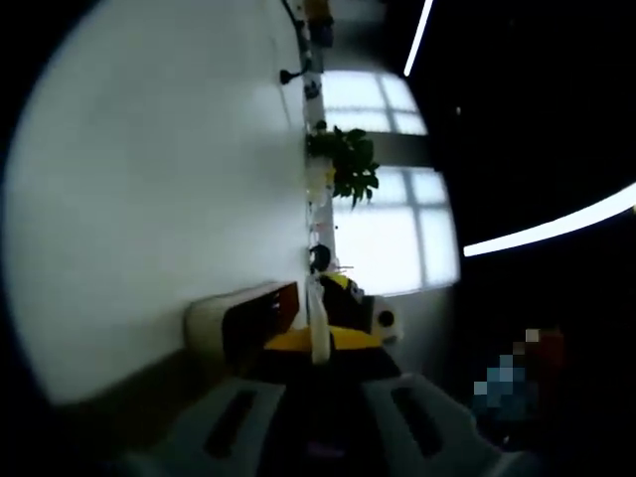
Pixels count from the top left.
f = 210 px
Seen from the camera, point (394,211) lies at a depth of 2.595 meters.
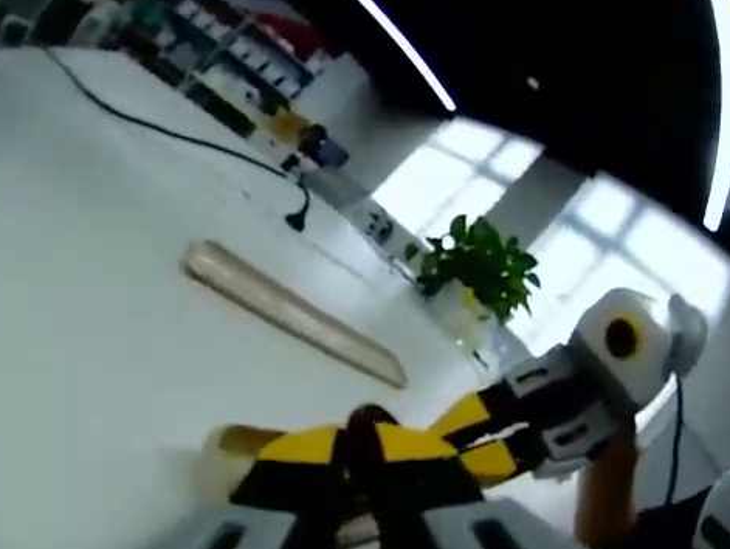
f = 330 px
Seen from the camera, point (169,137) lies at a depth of 0.356 meters.
